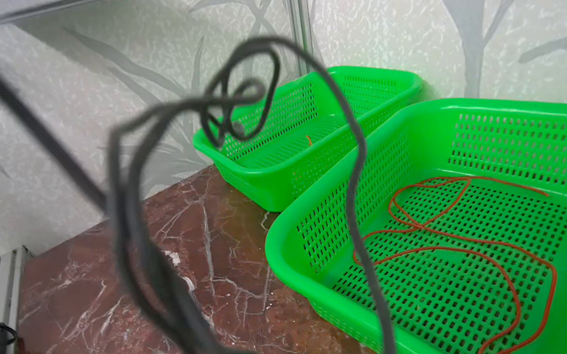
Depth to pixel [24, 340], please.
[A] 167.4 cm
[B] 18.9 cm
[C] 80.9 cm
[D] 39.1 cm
D
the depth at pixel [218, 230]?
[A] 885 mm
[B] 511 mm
B
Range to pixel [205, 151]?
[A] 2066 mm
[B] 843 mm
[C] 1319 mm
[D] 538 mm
D
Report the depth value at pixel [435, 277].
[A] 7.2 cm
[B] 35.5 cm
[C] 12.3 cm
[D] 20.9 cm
B
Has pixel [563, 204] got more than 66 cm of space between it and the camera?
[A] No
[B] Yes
A
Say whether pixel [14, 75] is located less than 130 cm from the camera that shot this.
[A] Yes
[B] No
A
